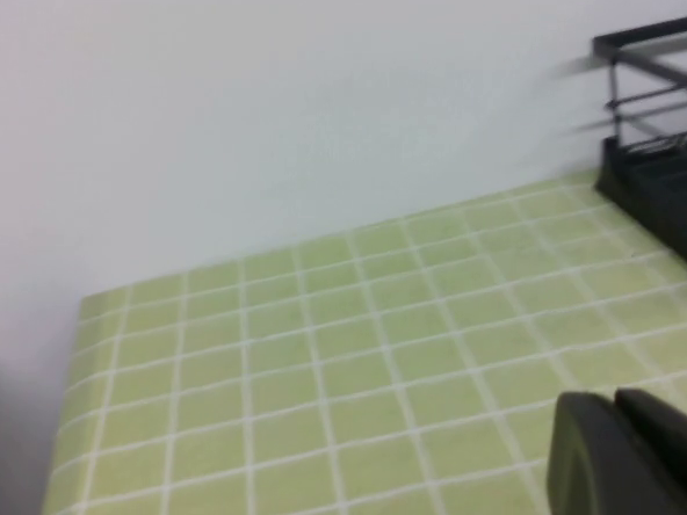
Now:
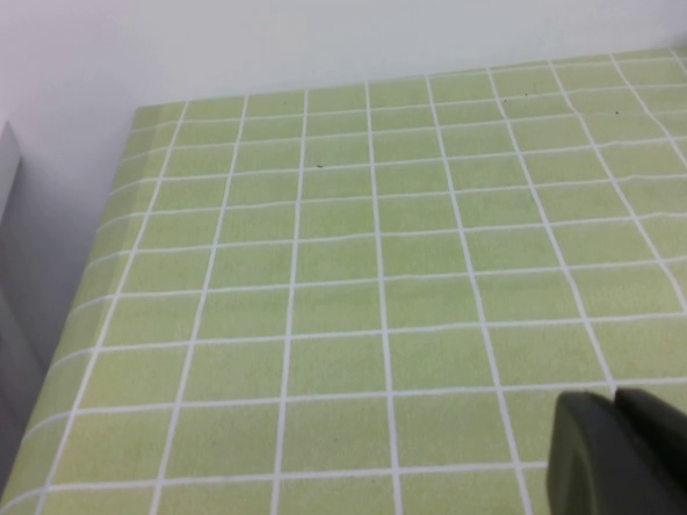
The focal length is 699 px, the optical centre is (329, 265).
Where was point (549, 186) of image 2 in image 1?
[473, 329]
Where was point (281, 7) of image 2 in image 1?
[207, 194]
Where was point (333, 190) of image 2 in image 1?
[277, 361]
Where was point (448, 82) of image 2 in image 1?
[368, 236]
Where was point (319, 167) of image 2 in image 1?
[261, 338]
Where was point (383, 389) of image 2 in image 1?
out of view
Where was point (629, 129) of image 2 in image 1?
[532, 264]
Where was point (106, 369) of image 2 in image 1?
out of view
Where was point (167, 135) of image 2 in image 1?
[114, 323]
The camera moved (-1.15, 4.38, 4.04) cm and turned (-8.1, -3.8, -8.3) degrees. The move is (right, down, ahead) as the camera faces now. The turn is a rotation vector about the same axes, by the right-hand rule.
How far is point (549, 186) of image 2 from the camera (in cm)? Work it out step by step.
In image 1: (473, 329)
Lens distortion: small
With the camera's turn undone = (473, 329) rotated by (8.1, 3.8, 8.3) degrees = (517, 254)
Parallax in y = 254 - 186 = 68 px
Pixels from centre = 254 - 265 = -11 px
Depth = (focal length · move down - pixels from centre · move ahead) / parallax = (699 · 4.38 - (-11) · 4.04) / 68 = (3061.62 - (-44.44)) / 68 = 3106.06 / 68 = 45.7 cm
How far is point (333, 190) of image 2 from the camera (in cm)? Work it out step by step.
In image 1: (277, 361)
Lens distortion: small
With the camera's turn undone = (277, 361) rotated by (8.1, 3.8, 8.3) degrees = (318, 257)
Parallax in y = 257 - 190 = 67 px
Pixels from centre = 257 - 265 = -8 px
Depth = (focal length · move down - pixels from centre · move ahead) / parallax = (699 · 4.38 - (-8) · 4.04) / 67 = (3061.62 - (-32.32)) / 67 = 3093.94 / 67 = 46.2 cm
